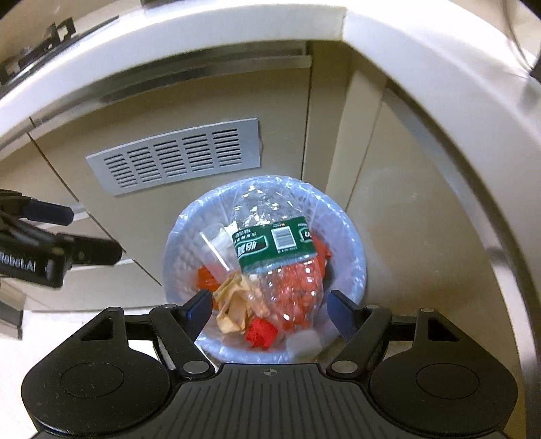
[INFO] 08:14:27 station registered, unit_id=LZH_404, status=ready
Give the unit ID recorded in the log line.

The unit ID recorded is LZH_404.

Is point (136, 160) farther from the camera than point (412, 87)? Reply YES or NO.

YES

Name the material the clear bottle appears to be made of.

Clear plastic

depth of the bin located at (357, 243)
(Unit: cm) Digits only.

29.7

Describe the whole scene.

A round, translucent bin holding a clear bottle and other discarded-looking items sits in a corner below pale countertops. Behind it are beige panels, one with a slotted grey vent. Black gripper parts reach in from the bottom and left edges of the photo.

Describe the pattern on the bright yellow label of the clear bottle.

The label on the clear bottle is green rather than yellow, with a white barcode-like patch of dark stripes on it.

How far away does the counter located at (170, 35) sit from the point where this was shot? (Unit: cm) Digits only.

15.1

